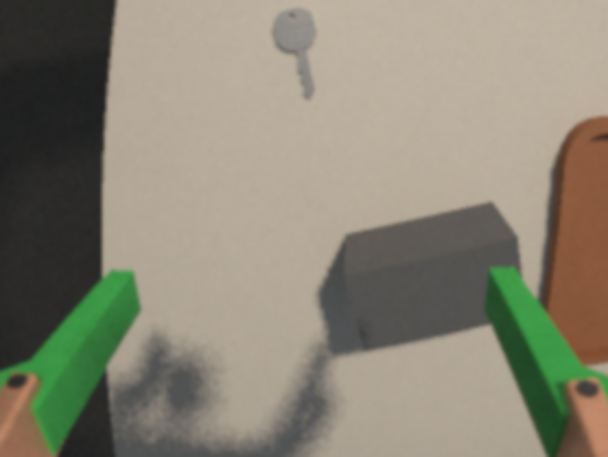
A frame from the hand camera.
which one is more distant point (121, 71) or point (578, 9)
point (121, 71)

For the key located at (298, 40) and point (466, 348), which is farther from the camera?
point (466, 348)

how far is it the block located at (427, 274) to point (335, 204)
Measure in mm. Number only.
73

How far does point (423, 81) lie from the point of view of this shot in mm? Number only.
270

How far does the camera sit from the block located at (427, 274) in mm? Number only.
253

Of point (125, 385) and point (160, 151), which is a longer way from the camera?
point (125, 385)

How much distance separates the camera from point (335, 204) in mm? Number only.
301

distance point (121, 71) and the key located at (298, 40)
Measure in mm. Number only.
104

